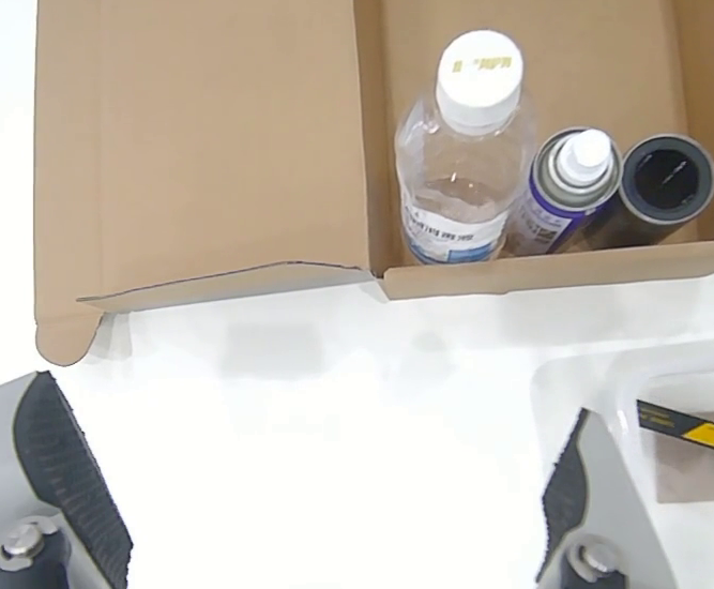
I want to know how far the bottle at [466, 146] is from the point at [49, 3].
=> Best guess: 41.5 centimeters.
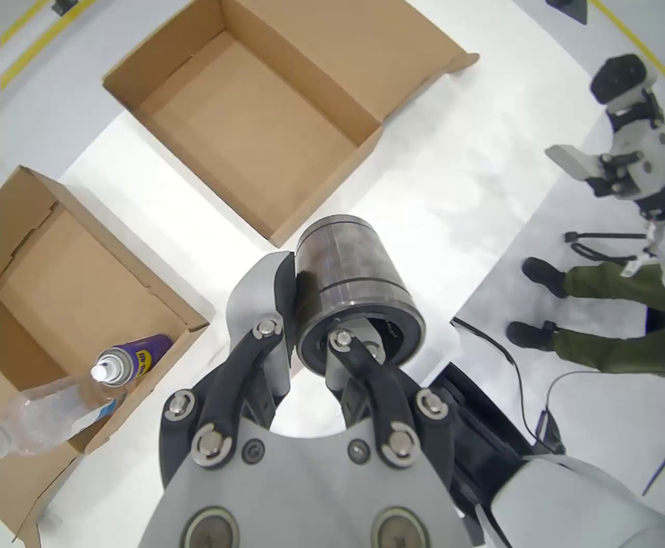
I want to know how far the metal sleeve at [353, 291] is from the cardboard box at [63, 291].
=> Best guess: 45.9 centimeters.
